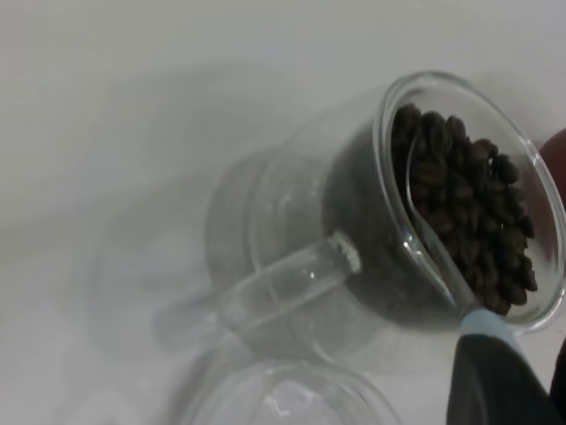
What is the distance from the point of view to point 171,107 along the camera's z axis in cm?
25.1

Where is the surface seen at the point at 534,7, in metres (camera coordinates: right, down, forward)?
(0.170, -0.139, 0.472)

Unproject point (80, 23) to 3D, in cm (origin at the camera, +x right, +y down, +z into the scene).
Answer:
(-7.2, -6.7, 24.1)

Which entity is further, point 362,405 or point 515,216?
point 362,405

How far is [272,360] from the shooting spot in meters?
0.234

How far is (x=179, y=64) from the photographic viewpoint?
261mm

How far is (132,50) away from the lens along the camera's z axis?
0.250m

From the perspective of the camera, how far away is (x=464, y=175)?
21.7 centimetres

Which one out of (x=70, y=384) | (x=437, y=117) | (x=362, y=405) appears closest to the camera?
(x=70, y=384)

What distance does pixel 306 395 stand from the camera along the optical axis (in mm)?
236

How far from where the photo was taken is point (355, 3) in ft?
1.139

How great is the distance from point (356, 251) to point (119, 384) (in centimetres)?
8.0

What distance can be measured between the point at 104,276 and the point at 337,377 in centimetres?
9.4

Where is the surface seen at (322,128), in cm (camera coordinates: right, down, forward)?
(1.7, -3.6, 29.2)

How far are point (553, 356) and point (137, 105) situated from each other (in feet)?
0.761

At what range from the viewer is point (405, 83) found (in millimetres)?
214

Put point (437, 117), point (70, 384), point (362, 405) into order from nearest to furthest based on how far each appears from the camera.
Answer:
point (70, 384) → point (437, 117) → point (362, 405)

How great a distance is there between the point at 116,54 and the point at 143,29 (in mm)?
19

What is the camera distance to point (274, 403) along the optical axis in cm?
22.8

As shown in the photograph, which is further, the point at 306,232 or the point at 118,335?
the point at 306,232

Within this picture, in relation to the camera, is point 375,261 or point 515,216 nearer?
point 375,261

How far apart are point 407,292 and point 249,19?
0.156 metres
